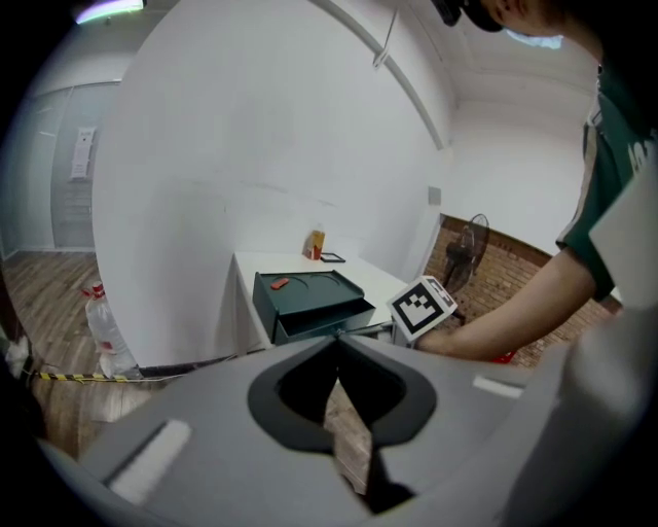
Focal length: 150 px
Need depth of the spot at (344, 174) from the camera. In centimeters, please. The camera is 75.7 centimeters from the spot at (344, 174).
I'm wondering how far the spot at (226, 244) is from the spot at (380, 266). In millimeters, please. About 1201 millimeters, straight-line.
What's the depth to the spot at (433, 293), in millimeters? 179 millimeters from the camera.
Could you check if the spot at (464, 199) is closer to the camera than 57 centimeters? nope
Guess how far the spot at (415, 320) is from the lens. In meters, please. Approximately 0.179 meters.
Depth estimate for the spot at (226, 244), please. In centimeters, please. The spot at (226, 244) sits about 54.9 centimeters away.
